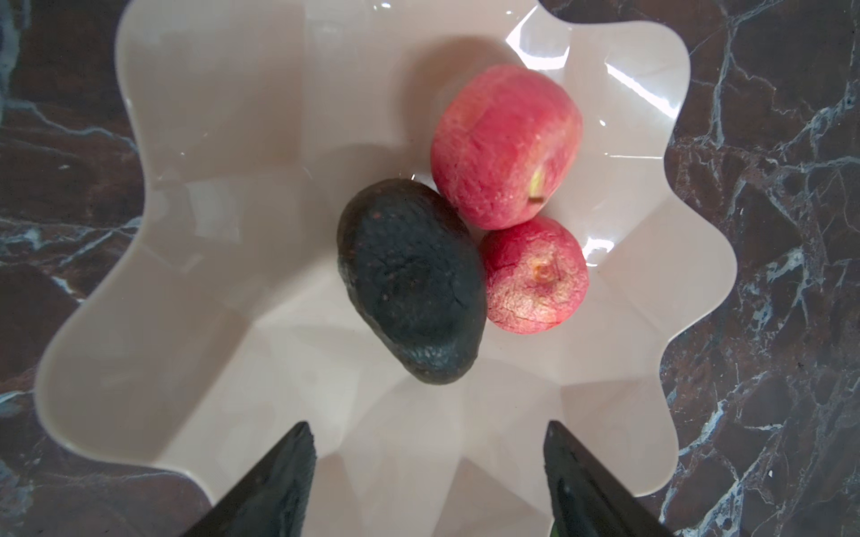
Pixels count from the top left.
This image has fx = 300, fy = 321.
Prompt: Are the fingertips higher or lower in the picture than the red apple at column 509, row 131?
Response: Lower.

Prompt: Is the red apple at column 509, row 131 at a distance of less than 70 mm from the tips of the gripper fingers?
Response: Nope.

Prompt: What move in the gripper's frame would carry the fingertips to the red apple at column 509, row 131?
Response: 28 mm right / 80 mm up / 51 mm forward.

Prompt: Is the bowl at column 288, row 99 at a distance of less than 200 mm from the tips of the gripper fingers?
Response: Yep.

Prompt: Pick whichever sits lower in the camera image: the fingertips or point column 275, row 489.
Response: Point column 275, row 489.

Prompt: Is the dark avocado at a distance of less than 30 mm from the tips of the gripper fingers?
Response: Nope.

